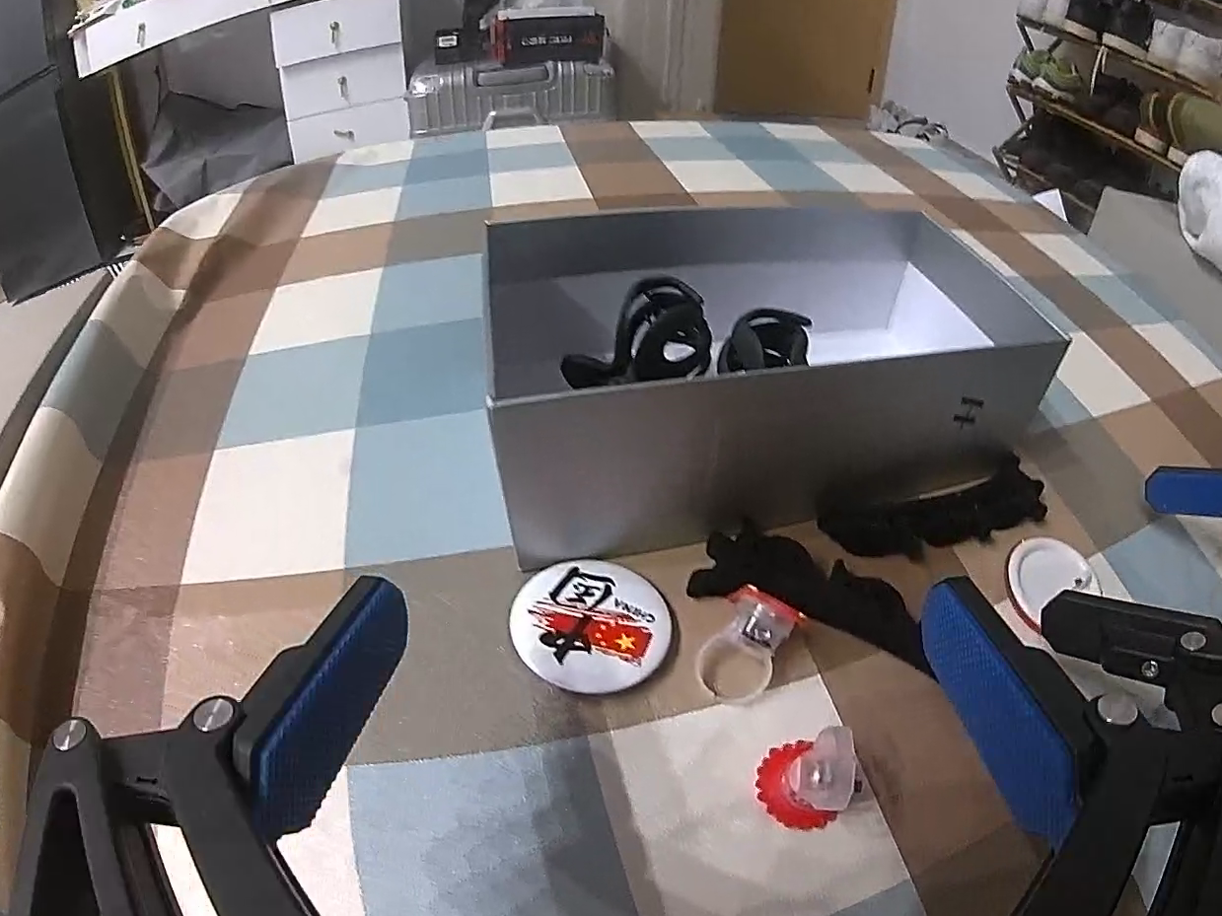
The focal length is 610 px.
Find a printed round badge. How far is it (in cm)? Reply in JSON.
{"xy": [592, 624], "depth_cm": 15.2}
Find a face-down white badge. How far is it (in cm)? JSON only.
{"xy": [1048, 578], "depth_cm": 17.3}
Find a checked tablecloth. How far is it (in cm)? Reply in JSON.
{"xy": [348, 371], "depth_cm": 23.2}
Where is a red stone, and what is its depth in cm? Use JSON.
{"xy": [748, 642], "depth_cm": 14.3}
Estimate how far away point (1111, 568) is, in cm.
17.7
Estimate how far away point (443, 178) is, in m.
0.393
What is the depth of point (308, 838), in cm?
10.3
